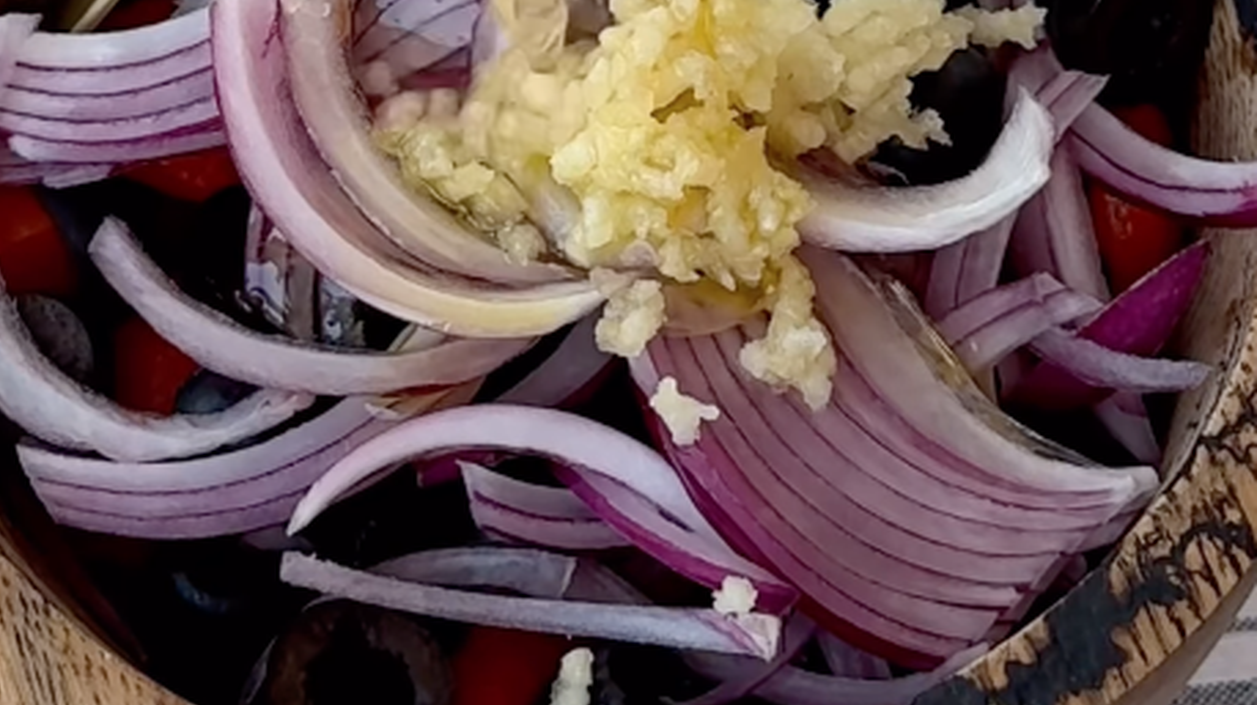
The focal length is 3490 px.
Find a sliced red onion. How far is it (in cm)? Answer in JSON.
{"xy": [854, 506], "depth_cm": 38.8}
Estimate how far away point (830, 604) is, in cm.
38.8
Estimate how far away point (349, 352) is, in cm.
40.0
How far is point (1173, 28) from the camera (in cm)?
40.7
